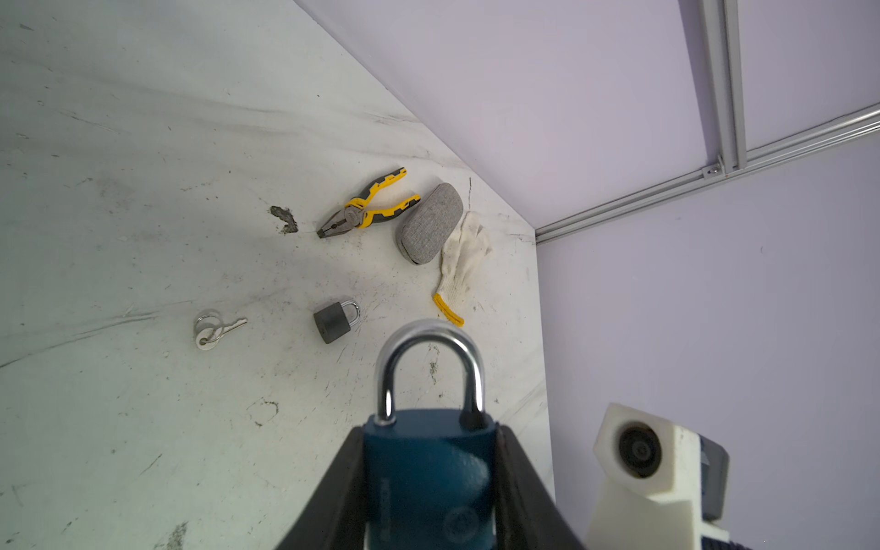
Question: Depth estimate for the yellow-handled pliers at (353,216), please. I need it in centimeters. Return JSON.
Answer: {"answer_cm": 36.0}

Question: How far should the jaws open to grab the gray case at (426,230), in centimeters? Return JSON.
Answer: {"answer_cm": 6.1}

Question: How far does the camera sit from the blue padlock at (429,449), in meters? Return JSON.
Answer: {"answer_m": 0.080}

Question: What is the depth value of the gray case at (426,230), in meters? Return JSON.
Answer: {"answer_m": 0.421}

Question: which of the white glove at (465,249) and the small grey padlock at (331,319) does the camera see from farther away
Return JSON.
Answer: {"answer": "white glove"}

